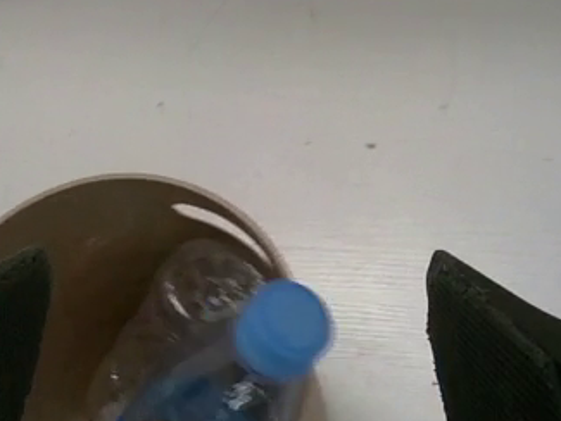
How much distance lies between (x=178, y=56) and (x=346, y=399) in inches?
14.50

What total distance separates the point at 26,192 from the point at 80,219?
11.89 inches

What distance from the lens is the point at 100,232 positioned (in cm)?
37.6

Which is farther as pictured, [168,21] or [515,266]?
[168,21]

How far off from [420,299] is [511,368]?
17.51 inches

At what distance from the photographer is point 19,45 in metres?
0.712

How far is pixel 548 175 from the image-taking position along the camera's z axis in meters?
0.558

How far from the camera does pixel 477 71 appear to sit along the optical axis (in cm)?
60.9

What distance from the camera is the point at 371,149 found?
59.4cm

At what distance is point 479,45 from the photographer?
619mm

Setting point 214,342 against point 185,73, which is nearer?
point 214,342

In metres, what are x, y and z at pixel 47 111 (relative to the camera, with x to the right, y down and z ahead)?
(-0.234, -0.100, 0.669)

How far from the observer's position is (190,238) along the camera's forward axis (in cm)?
35.8

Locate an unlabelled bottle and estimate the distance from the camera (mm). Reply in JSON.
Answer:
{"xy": [183, 294], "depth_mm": 324}

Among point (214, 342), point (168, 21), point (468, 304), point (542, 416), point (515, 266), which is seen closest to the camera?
point (542, 416)

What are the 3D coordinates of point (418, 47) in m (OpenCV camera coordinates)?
(0.128, -0.152, 0.629)

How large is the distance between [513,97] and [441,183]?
0.106 metres

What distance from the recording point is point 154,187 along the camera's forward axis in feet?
1.105
